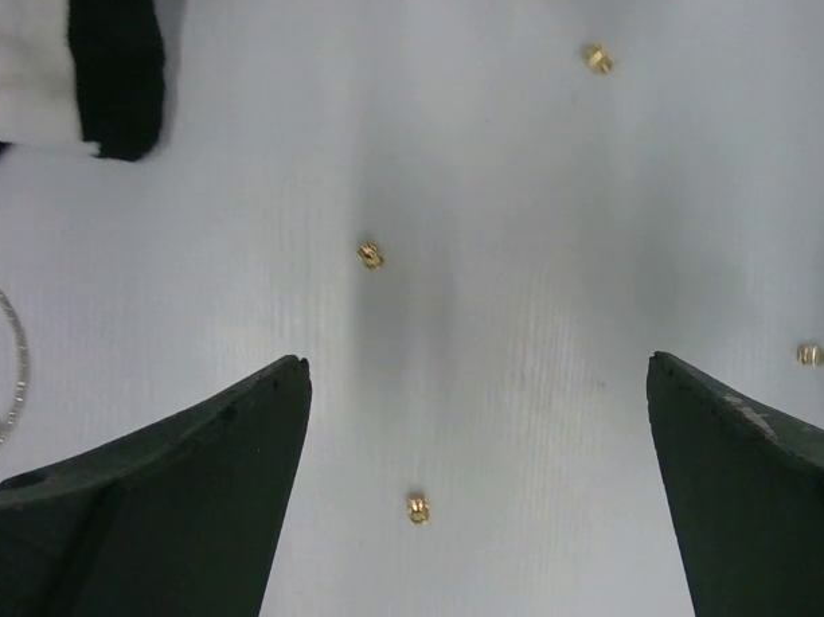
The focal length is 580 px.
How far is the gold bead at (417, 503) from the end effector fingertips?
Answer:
about 6.0 in
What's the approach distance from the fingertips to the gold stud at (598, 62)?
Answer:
about 7.1 in
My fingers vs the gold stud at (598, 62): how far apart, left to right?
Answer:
right: 2.3 in
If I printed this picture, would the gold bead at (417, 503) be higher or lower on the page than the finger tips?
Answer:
lower
